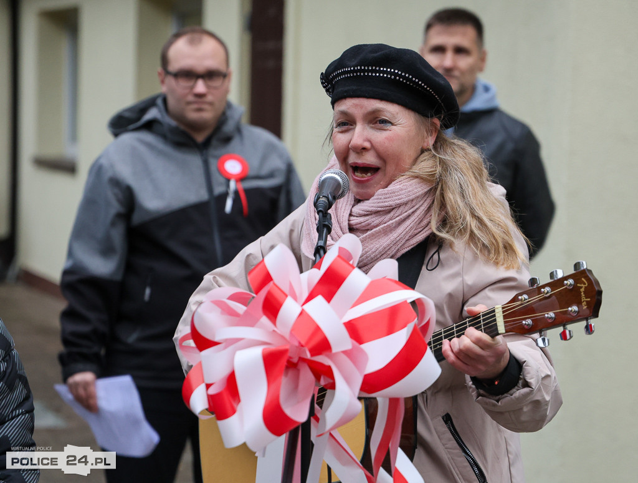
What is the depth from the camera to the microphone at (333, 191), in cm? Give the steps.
Edge pixels: (327, 170), (327, 212)
Real span parallel to the image plane: about 6.9 cm
Span in the image = 212 - 170 = 42 px
Focal length: about 2260 px
Depth = focal length * real span / span in the image = 2260 * 6.9 / 42 = 371.3 cm
